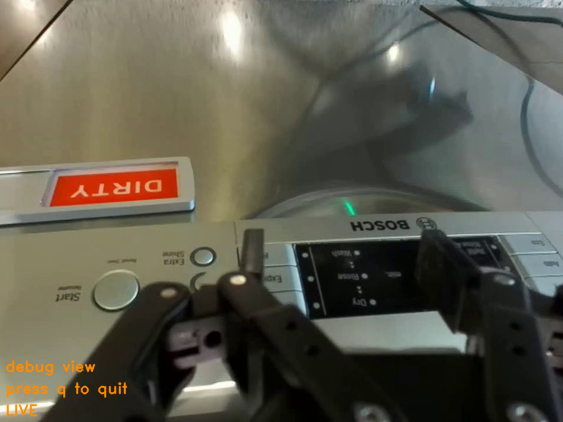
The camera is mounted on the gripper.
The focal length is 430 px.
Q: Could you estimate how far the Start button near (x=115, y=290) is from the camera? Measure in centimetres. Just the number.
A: 20.0
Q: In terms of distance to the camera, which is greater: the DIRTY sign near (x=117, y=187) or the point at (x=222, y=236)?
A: DIRTY sign near (x=117, y=187)
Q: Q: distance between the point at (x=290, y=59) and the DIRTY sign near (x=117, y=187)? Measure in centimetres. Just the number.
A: 31.4
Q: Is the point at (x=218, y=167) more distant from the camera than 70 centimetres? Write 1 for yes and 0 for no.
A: 0
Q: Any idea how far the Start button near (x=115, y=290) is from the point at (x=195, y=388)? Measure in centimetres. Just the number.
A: 6.1
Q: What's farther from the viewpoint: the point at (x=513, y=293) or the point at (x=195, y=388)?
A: point at (x=195, y=388)
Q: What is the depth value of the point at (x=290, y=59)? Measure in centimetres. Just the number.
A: 50.9
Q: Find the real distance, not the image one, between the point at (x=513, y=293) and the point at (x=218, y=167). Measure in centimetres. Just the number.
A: 22.1
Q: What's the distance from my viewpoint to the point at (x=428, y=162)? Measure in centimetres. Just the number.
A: 34.1
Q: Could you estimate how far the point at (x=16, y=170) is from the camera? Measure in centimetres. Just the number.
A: 26.9
